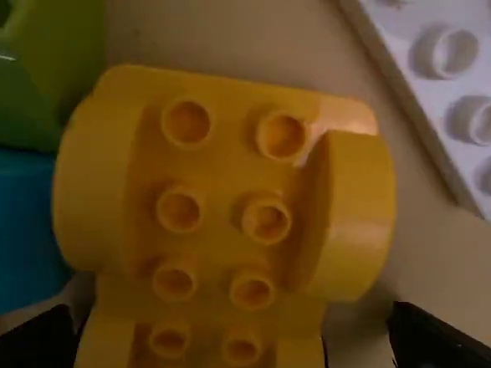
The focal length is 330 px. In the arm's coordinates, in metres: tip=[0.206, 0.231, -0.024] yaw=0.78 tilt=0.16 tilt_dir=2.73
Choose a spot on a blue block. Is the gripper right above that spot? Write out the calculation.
Blue block: pixel (7, 234)
Going straight down, the gripper lands at: (233, 322)
Error right in the picture ~ -0.041 m
Error up in the picture ~ 0.038 m
Picture right, in the arm's axes = (cos(yaw), sin(yaw)) = (cos(0.78), sin(0.78)) = (0.711, 0.703)
Picture up, in the arm's axes = (-sin(yaw), cos(yaw)) = (-0.703, 0.711)
Move = error right * picture right + error up * picture up = -0.041 * (0.711, 0.703) + 0.038 * (-0.703, 0.711) = (-0.056, -0.002) m
Target = tip + move = (0.206, 0.231) + (-0.056, -0.002) = (0.150, 0.229) m
Distance to move = sqrt((-0.056)**2 + (-0.002)**2) = 0.056 m
Lined up (within 0.02 m)? 0.056 >= 0.02, so no
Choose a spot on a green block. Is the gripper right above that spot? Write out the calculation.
Green block: pixel (32, 84)
Going straight down, the gripper lands at: (233, 322)
Error right in the picture ~ -0.029 m
Error up in the picture ~ 0.065 m
Picture right, in the arm's axes = (cos(yaw), sin(yaw)) = (cos(0.78), sin(0.78)) = (0.711, 0.703)
Picture up, in the arm's axes = (-sin(yaw), cos(yaw)) = (-0.703, 0.711)
Move = error right * picture right + error up * picture up = -0.029 * (0.711, 0.703) + 0.065 * (-0.703, 0.711) = (-0.066, 0.026) m
Target = tip + move = (0.206, 0.231) + (-0.066, 0.026) = (0.140, 0.257) m
Distance to move = sqrt((-0.066)**2 + 0.026**2) = 0.071 m
Lined up (within 0.02 m)? 0.071 >= 0.02, so no
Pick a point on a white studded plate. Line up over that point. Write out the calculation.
White studded plate: pixel (450, 109)
Going straight down, the gripper lands at: (233, 322)
Error right in the picture ~ 0.046 m
Error up in the picture ~ 0.060 m
Picture right, in the arm's axes = (cos(yaw), sin(yaw)) = (cos(0.78), sin(0.78)) = (0.711, 0.703)
Picture up, in the arm's axes = (-sin(yaw), cos(yaw)) = (-0.703, 0.711)
Move = error right * picture right + error up * picture up = 0.046 * (0.711, 0.703) + 0.060 * (-0.703, 0.711) = (-0.009, 0.075) m
Target = tip + move = (0.206, 0.231) + (-0.009, 0.075) = (0.197, 0.306) m
Distance to move = sqrt((-0.009)**2 + 0.075**2) = 0.076 m
Lined up already (within 0.02 m)? 0.076 >= 0.02, so no
